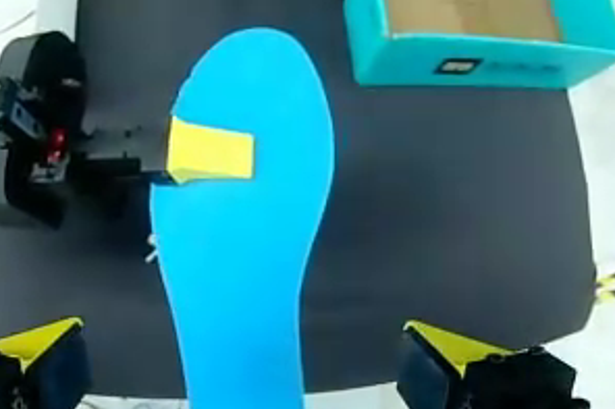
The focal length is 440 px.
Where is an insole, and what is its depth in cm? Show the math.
Pixel: (235, 239)
Endpoints: (158, 253), (304, 269)
Span in pixels = √((304 − 158)² + (269 − 253)²) = 147 px
Actual span ≈ 7.1 cm
Depth = focal length × actual span / span in pixels = 440 × 7.1 / 147 = 21.3 cm
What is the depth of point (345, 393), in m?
1.14
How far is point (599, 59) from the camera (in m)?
0.46
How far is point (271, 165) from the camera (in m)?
0.21
